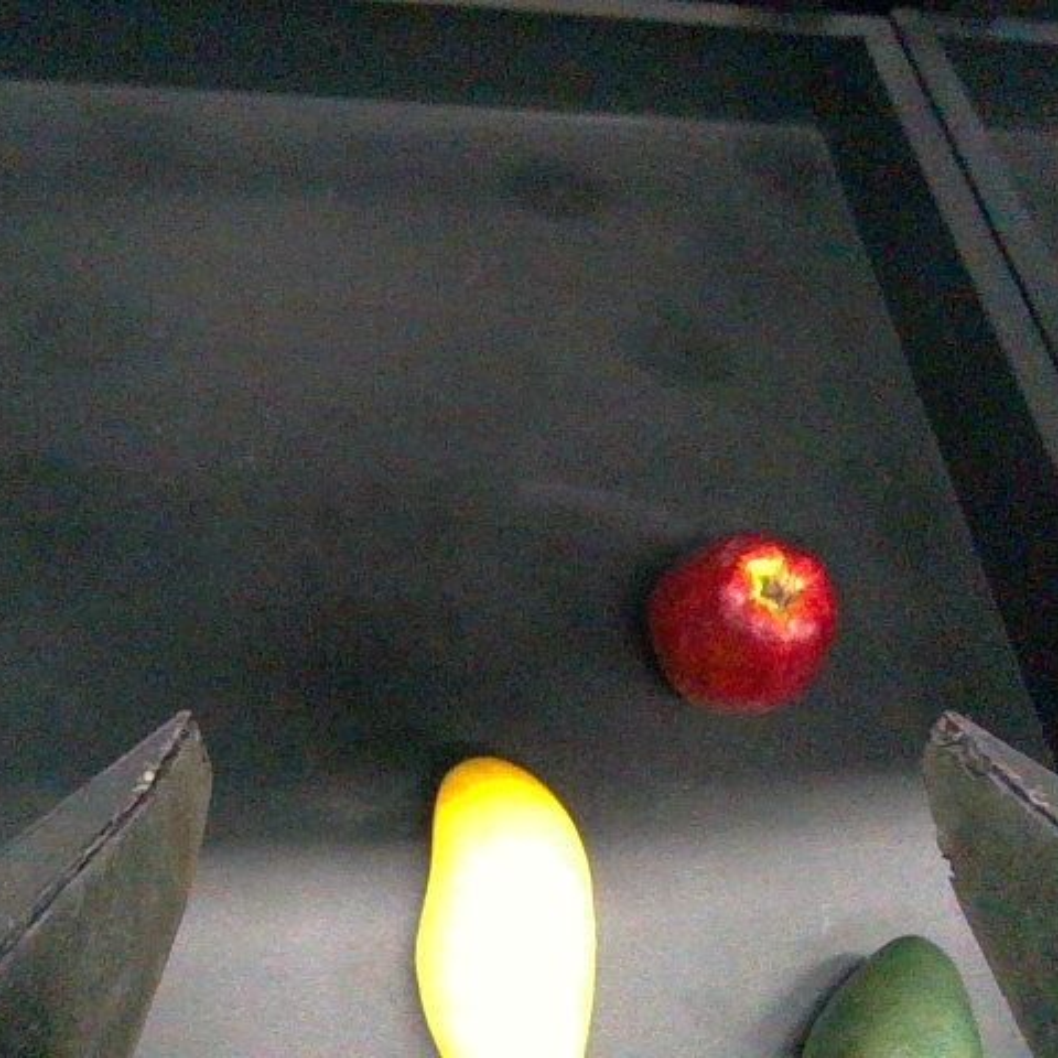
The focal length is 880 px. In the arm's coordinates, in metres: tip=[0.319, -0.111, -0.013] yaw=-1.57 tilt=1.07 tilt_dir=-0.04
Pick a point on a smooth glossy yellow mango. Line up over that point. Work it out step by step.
Smooth glossy yellow mango: pixel (505, 913)
Spot straight below the gripper: (443, 950)
Error right in the picture: about 0.020 m
Error up in the picture: about 0.012 m
Picture right, in the arm's axes = (cos(yaw), sin(yaw)) = (cos(-1.57), sin(-1.57)) = (0.001, -1.000)
Picture up, in the arm's axes = (-sin(yaw), cos(yaw)) = (1.000, 0.001)
Move = error right * picture right + error up * picture up = 0.020 * (0.001, -1.000) + 0.012 * (1.000, 0.001) = (0.012, -0.020) m
New position = tip + move = (0.319, -0.111) + (0.012, -0.020) = (0.331, -0.131) m
Distance to move = sqrt(0.012^2 + (-0.020)^2) = 0.023 m
Lined up to begin with (within 0.02 m)? 0.023 >= 0.02, so no
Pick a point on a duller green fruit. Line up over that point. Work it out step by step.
Duller green fruit: pixel (898, 1003)
Spot straight below the gripper: (443, 950)
Error right in the picture: about 0.159 m
Error up in the picture: about -0.012 m
Picture right, in the arm's axes = (cos(yaw), sin(yaw)) = (cos(-1.57), sin(-1.57)) = (0.001, -1.000)
Picture up, in the arm's axes = (-sin(yaw), cos(yaw)) = (1.000, 0.001)
Move = error right * picture right + error up * picture up = 0.159 * (0.001, -1.000) + (-0.012) * (1.000, 0.001) = (-0.012, -0.159) m
New position = tip + move = (0.319, -0.111) + (-0.012, -0.159) = (0.307, -0.270) m
Distance to move = sqrt((-0.012)^2 + (-0.159)^2) = 0.159 m
Lined up to begin with (within 0.02 m)? 0.159 >= 0.02, so no
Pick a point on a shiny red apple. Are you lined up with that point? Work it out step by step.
Shiny red apple: pixel (743, 624)
Spot straight below the gripper: (443, 950)
Error right in the picture: about 0.108 m
Error up in the picture: about 0.113 m
Picture right, in the arm's axes = (cos(yaw), sin(yaw)) = (cos(-1.57), sin(-1.57)) = (0.001, -1.000)
Picture up, in the arm's axes = (-sin(yaw), cos(yaw)) = (1.000, 0.001)
Move = error right * picture right + error up * picture up = 0.108 * (0.001, -1.000) + 0.113 * (1.000, 0.001) = (0.113, -0.108) m
New position = tip + move = (0.319, -0.111) + (0.113, -0.108) = (0.432, -0.219) m
Distance to move = sqrt(0.113^2 + (-0.108)^2) = 0.156 m
Lined up (within 0.02 m)? 0.156 >= 0.02, so no
